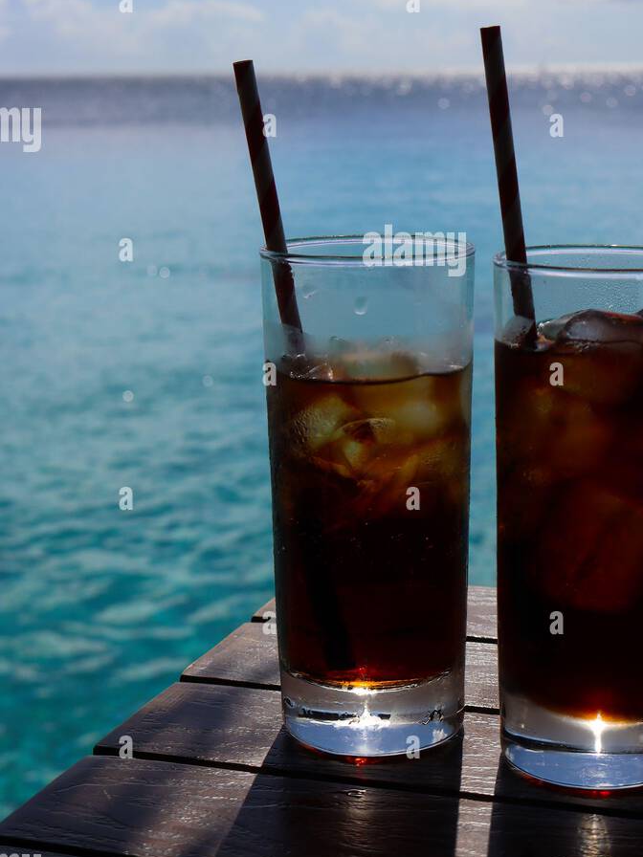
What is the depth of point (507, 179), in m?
0.404
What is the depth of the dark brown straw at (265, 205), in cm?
41.4
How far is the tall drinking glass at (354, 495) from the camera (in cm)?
40.6
